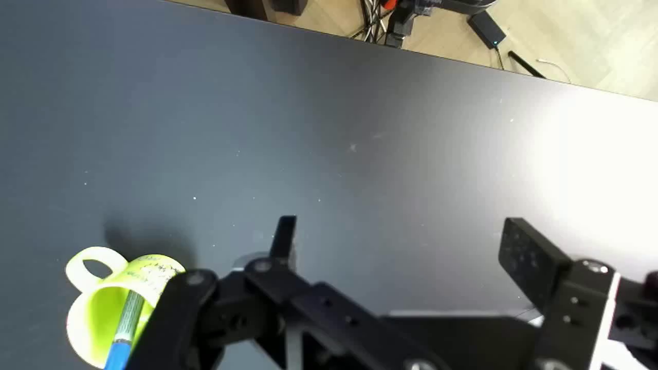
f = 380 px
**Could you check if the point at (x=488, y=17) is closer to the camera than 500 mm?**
No

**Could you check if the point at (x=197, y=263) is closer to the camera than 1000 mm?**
Yes

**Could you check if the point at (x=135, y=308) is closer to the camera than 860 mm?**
Yes

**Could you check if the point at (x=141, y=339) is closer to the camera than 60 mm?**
No

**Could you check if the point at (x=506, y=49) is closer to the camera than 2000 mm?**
Yes

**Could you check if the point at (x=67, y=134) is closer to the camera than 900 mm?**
Yes

